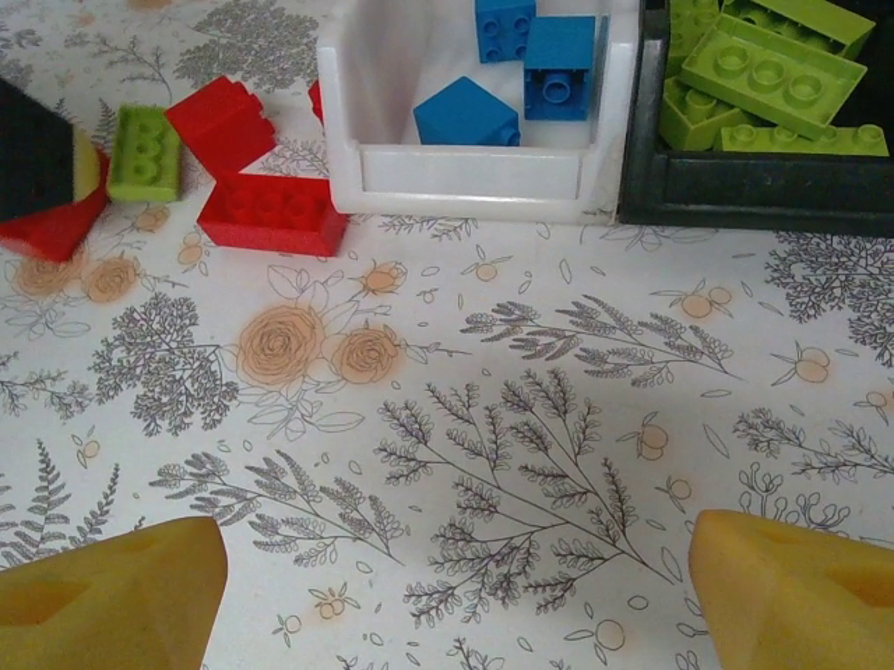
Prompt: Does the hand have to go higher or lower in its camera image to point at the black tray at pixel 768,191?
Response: up

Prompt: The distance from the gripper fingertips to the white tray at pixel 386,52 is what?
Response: 23.8 cm

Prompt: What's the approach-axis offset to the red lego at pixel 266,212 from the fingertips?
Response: 18.4 cm

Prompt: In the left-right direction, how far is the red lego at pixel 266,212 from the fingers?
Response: 8.6 cm left

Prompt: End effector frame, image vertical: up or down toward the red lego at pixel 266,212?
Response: up

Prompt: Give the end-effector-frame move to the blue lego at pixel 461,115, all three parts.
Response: 0.5 cm right, 5.8 cm up and 19.7 cm forward

